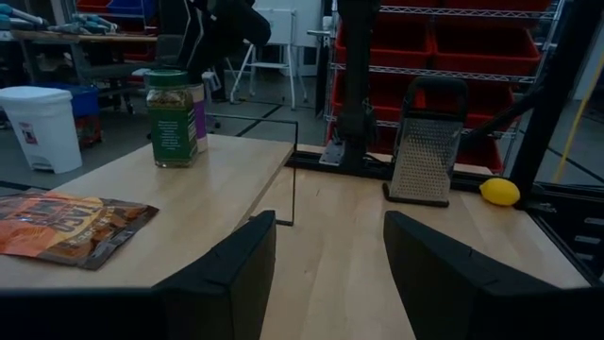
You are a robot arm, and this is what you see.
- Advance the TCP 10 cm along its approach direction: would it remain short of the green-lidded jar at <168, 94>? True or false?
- true
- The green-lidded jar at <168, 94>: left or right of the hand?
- left
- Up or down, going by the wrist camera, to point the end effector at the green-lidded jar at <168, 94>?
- up
